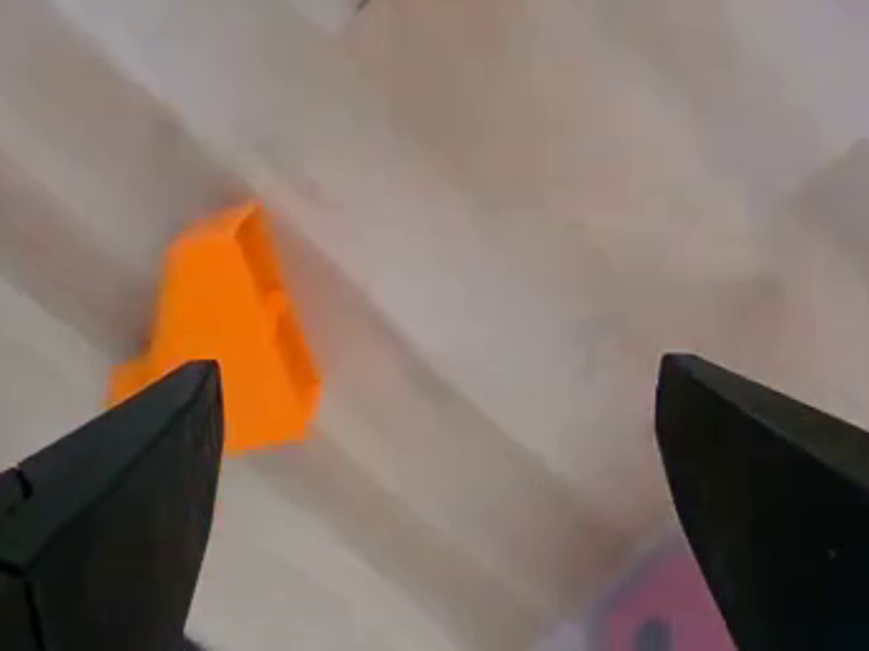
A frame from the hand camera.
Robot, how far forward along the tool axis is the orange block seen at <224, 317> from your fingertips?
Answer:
0.105m forward.
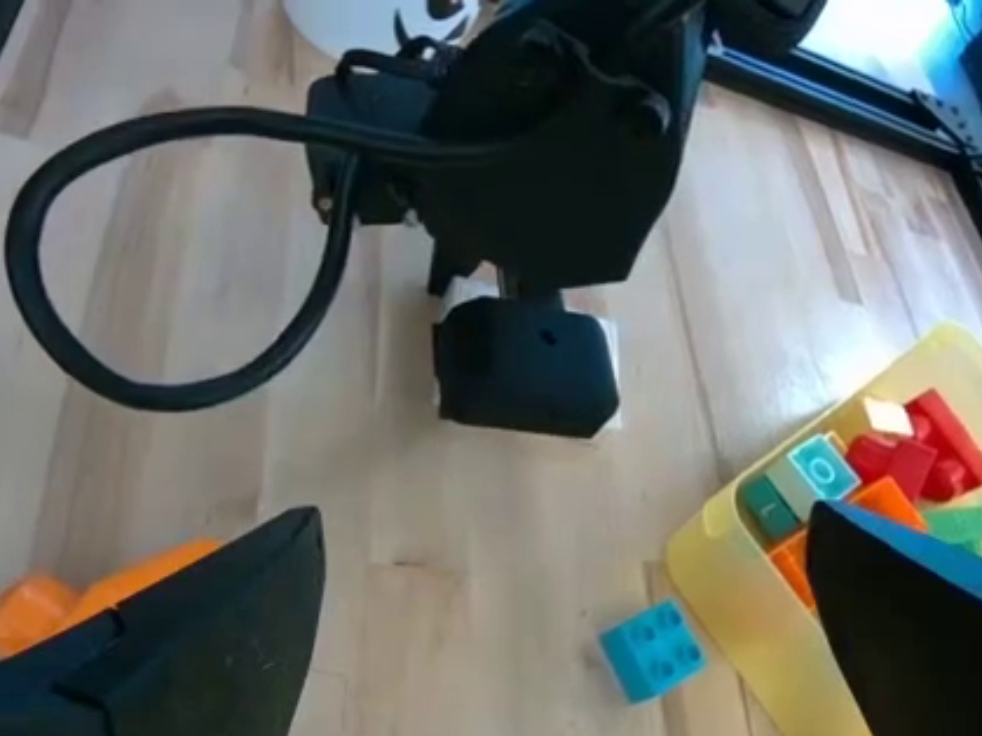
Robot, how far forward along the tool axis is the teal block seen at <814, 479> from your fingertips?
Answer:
0.245m forward.
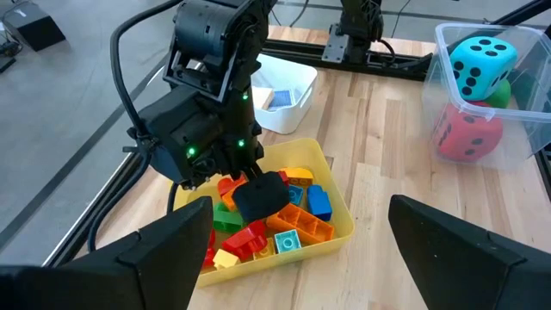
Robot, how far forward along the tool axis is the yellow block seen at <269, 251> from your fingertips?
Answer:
0.237m forward.
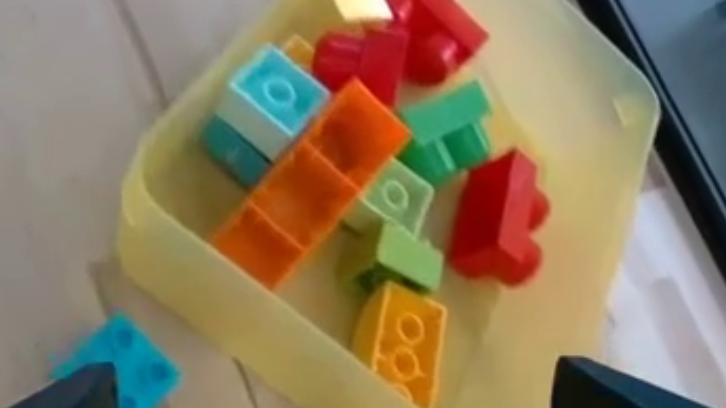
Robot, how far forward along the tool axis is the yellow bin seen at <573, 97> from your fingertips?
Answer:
0.305m forward.
